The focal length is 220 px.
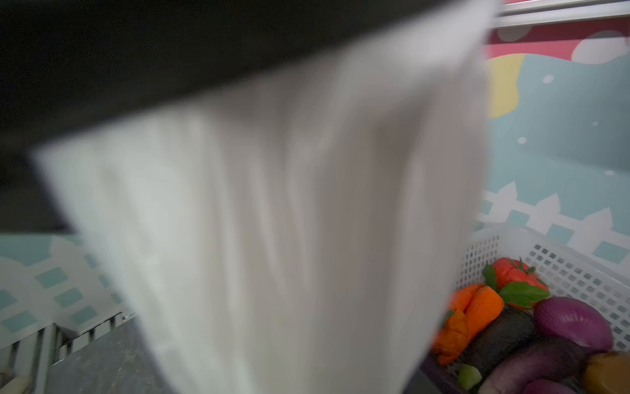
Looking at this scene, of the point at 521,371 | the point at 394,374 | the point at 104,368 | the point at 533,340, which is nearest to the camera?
the point at 394,374

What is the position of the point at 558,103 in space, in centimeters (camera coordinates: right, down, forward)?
(40.8, -12.9, 36.1)

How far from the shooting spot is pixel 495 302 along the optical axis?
1.107 feet

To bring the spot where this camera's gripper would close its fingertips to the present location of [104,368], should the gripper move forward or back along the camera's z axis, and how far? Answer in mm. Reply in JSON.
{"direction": "forward", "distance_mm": 241}

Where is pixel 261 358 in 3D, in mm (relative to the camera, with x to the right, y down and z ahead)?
(-16, 52, 72)

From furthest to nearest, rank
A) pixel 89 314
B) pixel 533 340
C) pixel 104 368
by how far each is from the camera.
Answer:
1. pixel 89 314
2. pixel 104 368
3. pixel 533 340

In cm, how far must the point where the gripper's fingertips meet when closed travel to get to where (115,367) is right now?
43.4

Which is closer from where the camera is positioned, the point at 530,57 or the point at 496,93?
the point at 530,57

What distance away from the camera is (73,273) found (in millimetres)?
393

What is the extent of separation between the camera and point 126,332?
380mm

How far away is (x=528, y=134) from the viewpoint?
0.399 m

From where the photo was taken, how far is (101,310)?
441 mm

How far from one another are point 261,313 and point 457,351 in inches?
13.42

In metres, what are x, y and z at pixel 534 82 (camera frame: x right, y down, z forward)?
(0.381, -0.169, 0.374)

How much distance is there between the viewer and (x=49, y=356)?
35.6 centimetres

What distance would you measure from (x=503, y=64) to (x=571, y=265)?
330 millimetres

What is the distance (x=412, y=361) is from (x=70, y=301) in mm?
585

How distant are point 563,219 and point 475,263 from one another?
0.179 m

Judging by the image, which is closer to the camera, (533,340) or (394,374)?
(394,374)

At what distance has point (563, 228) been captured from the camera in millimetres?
404

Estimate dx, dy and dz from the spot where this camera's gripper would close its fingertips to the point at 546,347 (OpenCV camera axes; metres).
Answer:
(0.313, 0.145, 0.196)

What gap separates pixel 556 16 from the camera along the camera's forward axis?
1.026 feet

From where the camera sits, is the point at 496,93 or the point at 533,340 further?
the point at 496,93

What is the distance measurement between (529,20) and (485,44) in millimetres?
73

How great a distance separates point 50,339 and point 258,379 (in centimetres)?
55.1

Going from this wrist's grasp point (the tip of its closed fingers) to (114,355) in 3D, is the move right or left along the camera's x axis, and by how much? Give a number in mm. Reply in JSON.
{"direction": "left", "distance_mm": 310}

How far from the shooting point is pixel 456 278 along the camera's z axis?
388mm
